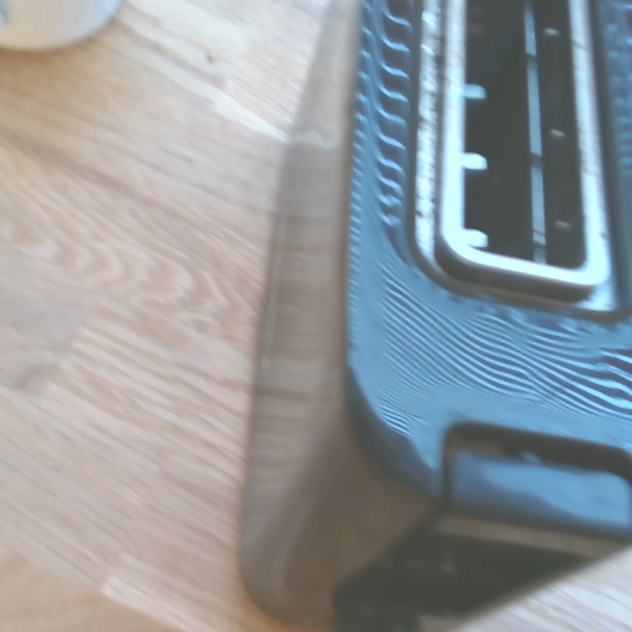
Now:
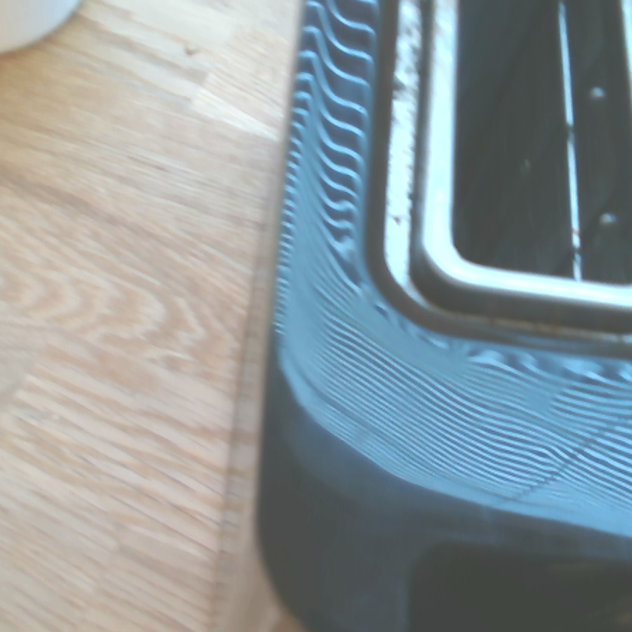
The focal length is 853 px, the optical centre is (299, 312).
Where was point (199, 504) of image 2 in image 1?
[224, 441]
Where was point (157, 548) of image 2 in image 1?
[190, 470]
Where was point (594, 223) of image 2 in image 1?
[551, 226]
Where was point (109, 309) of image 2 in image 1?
[147, 277]
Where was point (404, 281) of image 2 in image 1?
[430, 258]
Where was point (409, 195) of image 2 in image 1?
[432, 199]
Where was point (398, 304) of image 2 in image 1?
[428, 273]
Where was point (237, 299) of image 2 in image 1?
[253, 276]
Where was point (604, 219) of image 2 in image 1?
[559, 224]
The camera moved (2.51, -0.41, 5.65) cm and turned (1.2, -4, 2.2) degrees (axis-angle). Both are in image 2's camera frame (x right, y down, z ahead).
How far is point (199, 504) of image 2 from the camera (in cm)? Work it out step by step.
Same point in image 1: (224, 441)
Lens distortion: small
With the camera's turn undone = (224, 441) rotated by (-1.2, 4, -2.2) degrees = (289, 460)
Disparity in x = 289 - 199 = 90 px
Pixels from centre = 289 - 299 = -10 px
Depth = (focal length * move right - pixels from centre * move ahead) / disparity = (853 * 2.51 - (-10) * 5.65) / 90 = (2141.03 - (-56.5)) / 90 = 2197.53 / 90 = 24.4 cm
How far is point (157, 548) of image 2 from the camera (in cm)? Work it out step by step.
Same point in image 1: (190, 470)
Lens distortion: small
With the camera's turn undone = (190, 470) rotated by (-1.2, 4, -2.2) degrees = (256, 490)
Disparity in x = 256 - 157 = 99 px
Pixels from centre = 256 - 299 = -43 px
Depth = (focal length * move right - pixels from centre * move ahead) / disparity = (853 * 2.51 - (-43) * 5.65) / 99 = (2141.03 - (-242.95)) / 99 = 2383.98 / 99 = 24.1 cm
